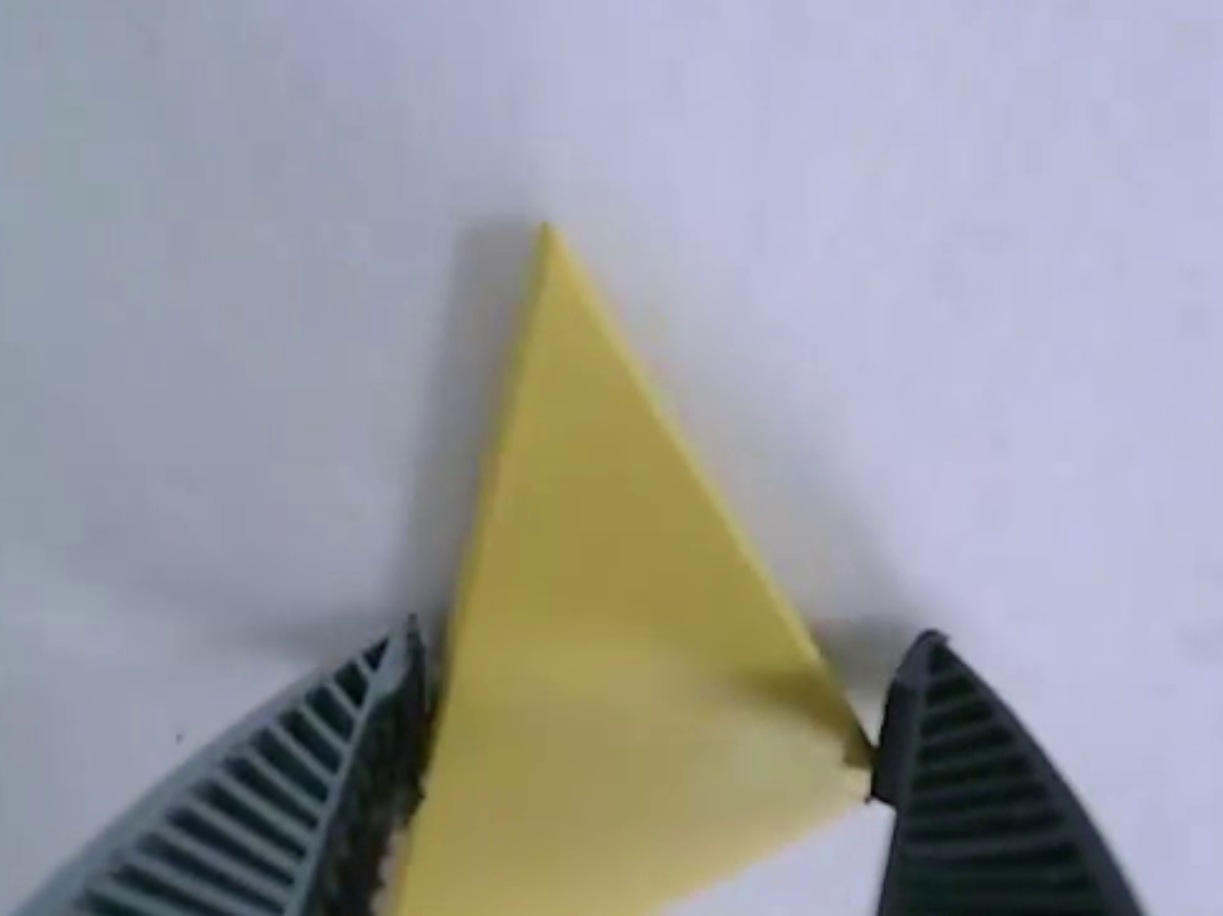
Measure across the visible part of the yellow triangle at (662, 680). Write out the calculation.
True size ≈ 4.2 cm
Edge pixels: (451, 636), (858, 722)
Apparent size = sqrt((858 - 451)^2 + (722 - 636)^2) = 416 px
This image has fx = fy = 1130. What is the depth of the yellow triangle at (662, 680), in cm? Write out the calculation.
Depth = focal length * true size / apparent size = 1130 * 4.2 / 416 = 11.4 cm
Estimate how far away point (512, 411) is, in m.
0.109
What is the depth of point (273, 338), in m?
0.110
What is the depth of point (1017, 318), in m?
0.109
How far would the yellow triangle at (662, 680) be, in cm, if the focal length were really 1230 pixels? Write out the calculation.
Depth = focal length * true size / apparent size = 1230 * 4.2 / 416 = 12.4 cm
